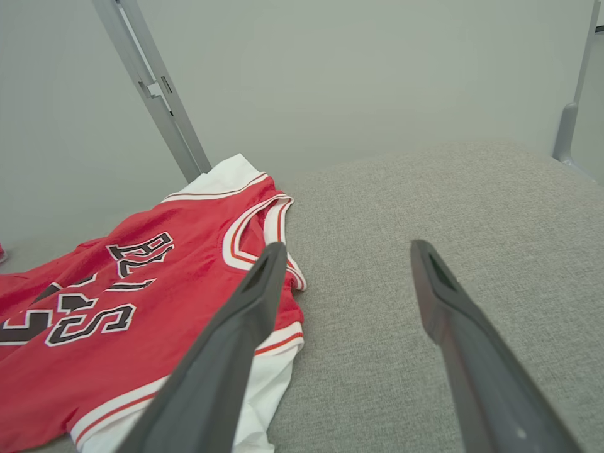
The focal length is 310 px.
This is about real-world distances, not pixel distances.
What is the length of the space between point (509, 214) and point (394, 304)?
0.517ft

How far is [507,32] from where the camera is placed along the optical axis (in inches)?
25.26

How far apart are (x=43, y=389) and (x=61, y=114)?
0.707 metres

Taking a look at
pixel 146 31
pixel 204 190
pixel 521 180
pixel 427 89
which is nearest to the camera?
pixel 521 180

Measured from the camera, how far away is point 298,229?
13.28 inches

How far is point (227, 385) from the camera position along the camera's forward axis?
2.69 inches

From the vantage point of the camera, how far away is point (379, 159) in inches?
17.84

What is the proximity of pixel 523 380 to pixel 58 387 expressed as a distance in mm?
296

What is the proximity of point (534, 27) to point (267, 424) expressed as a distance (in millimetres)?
913

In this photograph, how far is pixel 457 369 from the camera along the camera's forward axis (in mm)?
70

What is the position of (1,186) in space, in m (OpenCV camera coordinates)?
(-0.745, -0.100, 0.822)

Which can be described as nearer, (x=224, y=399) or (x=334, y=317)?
(x=224, y=399)

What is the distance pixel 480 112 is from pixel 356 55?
354mm

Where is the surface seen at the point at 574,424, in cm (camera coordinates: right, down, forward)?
(15.0, 11.0, 15.0)

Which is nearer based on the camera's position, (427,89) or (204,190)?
(204,190)

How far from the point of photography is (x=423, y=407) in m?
0.177

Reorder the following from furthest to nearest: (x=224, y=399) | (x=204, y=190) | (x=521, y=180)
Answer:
(x=204, y=190) > (x=521, y=180) > (x=224, y=399)

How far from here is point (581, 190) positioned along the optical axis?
11.55 inches

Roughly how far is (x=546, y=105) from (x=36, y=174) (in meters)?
1.302

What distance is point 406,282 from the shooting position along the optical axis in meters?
0.245

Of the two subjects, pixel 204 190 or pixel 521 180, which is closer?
pixel 521 180

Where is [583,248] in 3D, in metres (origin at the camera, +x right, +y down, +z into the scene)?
(0.236, 0.019, 0.232)

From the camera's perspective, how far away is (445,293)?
3.30 inches
